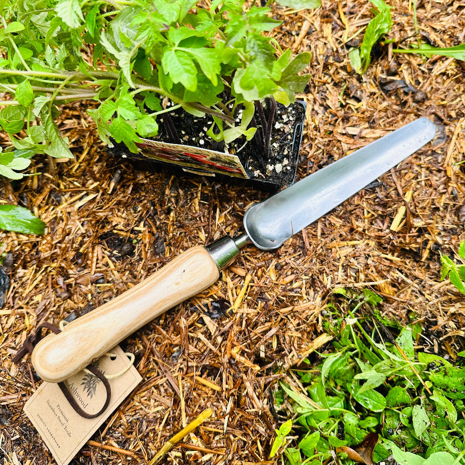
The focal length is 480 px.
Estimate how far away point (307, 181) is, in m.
0.341
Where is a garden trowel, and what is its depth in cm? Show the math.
Pixel: (225, 252)
Edges: (37, 369), (431, 123)
Size in pixels = √((431 - 37)² + (369 - 123)²) = 464 px
Actual size ≈ 31.0 cm
Distance from the camera = focal length × actual size / size in pixels = 480 × 31.0 / 464 = 32.1 cm
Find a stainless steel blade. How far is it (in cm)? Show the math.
Pixel: (331, 186)
Edges: (249, 236), (433, 124)
Size in pixels = √((433 - 249)² + (236 - 124)²) = 215 px
Actual size ≈ 15.3 cm
Distance from the camera = focal length × actual size / size in pixels = 480 × 15.3 / 215 = 34.2 cm
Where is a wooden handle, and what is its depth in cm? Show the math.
Pixel: (123, 315)
Edges: (36, 370), (211, 258)
Size in pixels = √((211 - 36)² + (370 - 258)²) = 208 px
Actual size ≈ 13.2 cm
Distance from the camera = focal length × actual size / size in pixels = 480 × 13.2 / 208 = 30.5 cm
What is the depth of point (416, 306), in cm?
33.8
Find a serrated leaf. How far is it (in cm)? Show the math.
Pixel: (374, 33)
Edges: (363, 71), (387, 6)
Size in pixels = √((387 - 363)² + (71 - 6)²) = 69 px
Actual size ≈ 5.1 cm
Distance from the camera = focal length × actual size / size in pixels = 480 × 5.1 / 69 = 35.5 cm
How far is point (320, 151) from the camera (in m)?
0.360
